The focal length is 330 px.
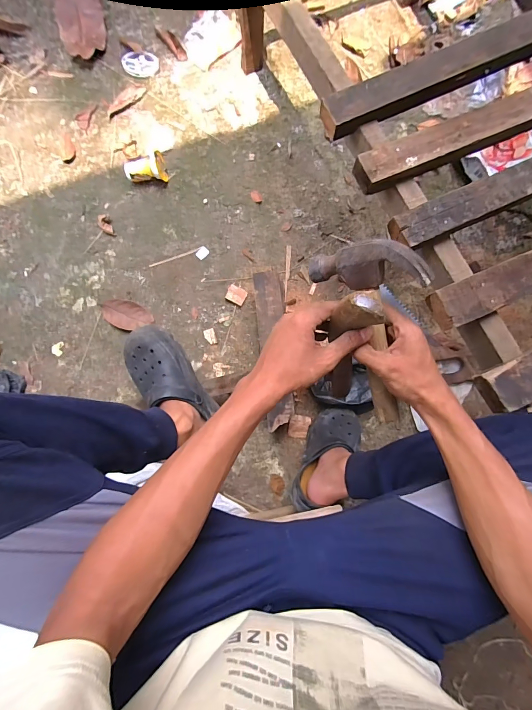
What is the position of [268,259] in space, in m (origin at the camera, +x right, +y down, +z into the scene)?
(0.007, -0.247, 0.866)

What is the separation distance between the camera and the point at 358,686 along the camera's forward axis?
0.28m

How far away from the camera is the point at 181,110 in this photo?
0.92 meters

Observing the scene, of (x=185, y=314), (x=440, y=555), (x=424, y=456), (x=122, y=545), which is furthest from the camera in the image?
(x=185, y=314)

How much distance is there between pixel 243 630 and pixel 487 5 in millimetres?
1569

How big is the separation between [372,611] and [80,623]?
0.29m

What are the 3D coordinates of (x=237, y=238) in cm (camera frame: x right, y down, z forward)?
(-7.4, -30.6, 87.6)

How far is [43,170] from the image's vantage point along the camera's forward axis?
891mm

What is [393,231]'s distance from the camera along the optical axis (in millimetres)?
554

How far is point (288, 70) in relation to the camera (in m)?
0.93

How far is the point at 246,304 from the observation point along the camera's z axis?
84.8 cm

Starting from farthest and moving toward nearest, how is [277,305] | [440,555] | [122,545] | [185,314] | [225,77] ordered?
[225,77] → [185,314] → [277,305] → [440,555] → [122,545]

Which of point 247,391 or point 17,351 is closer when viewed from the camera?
point 247,391

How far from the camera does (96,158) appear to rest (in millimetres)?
894

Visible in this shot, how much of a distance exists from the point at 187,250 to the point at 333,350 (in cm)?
64.5

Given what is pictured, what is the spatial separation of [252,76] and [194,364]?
0.83 meters

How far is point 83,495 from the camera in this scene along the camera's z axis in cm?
31.5

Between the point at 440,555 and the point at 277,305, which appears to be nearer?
the point at 440,555

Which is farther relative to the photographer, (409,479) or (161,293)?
(161,293)

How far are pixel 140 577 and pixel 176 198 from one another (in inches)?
34.09

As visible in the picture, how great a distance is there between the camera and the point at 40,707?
190 millimetres

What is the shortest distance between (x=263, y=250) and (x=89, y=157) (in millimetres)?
533

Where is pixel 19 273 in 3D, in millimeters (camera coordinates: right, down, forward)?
(-632, -210, 857)
